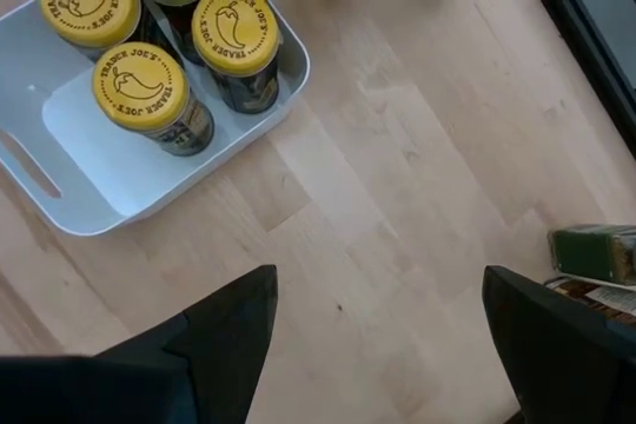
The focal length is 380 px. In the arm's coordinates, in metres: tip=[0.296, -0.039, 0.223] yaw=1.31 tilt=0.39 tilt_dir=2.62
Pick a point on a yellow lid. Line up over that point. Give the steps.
Yellow lid: pixel (139, 83)
Spot straight below the gripper: (328, 240)
Offset right in the image ~ -0.114 m
Offset up in the image ~ 0.093 m
Image right, in the arm's axes = (cos(yaw), sin(yaw)) = (cos(1.31), sin(1.31)) = (0.258, 0.966)
Image up, in the arm's axes = (-sin(yaw), cos(yaw)) = (-0.966, 0.258)
Move = offset right * image right + offset up * image up = -0.114 * (0.258, 0.966) + 0.093 * (-0.966, 0.258) = (-0.119, -0.086) m
New position = tip + move = (0.296, -0.039) + (-0.119, -0.086) = (0.177, -0.125) m
Length of the move = sqrt((-0.119)**2 + (-0.086)**2) = 0.147 m
Lined up before the move (within 0.02 m)? 0.147 >= 0.02, so no
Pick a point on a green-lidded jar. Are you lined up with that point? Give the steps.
Green-lidded jar: pixel (629, 254)
Spot straight below the gripper: (328, 240)
Offset right in the image ~ 0.223 m
Offset up in the image ~ -0.007 m
Image right, in the arm's axes = (cos(yaw), sin(yaw)) = (cos(1.31), sin(1.31)) = (0.258, 0.966)
Image up, in the arm's axes = (-sin(yaw), cos(yaw)) = (-0.966, 0.258)
Move = offset right * image right + offset up * image up = 0.223 * (0.258, 0.966) + (-0.007) * (-0.966, 0.258) = (0.064, 0.214) m
New position = tip + move = (0.296, -0.039) + (0.064, 0.214) = (0.360, 0.175) m
Length of the move = sqrt(0.064**2 + 0.214**2) = 0.223 m
Lined up (within 0.02 m)? 0.223 >= 0.02, so no
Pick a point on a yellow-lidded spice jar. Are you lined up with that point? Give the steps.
Yellow-lidded spice jar: pixel (95, 24)
Spot straight below the gripper: (328, 240)
Offset right in the image ~ -0.138 m
Offset up in the image ~ 0.124 m
Image right, in the arm's axes = (cos(yaw), sin(yaw)) = (cos(1.31), sin(1.31)) = (0.258, 0.966)
Image up, in the arm's axes = (-sin(yaw), cos(yaw)) = (-0.966, 0.258)
Move = offset right * image right + offset up * image up = -0.138 * (0.258, 0.966) + 0.124 * (-0.966, 0.258) = (-0.155, -0.101) m
New position = tip + move = (0.296, -0.039) + (-0.155, -0.101) = (0.141, -0.140) m
Length of the move = sqrt((-0.155)**2 + (-0.101)**2) = 0.185 m
Lined up (within 0.02 m)? 0.185 >= 0.02, so no
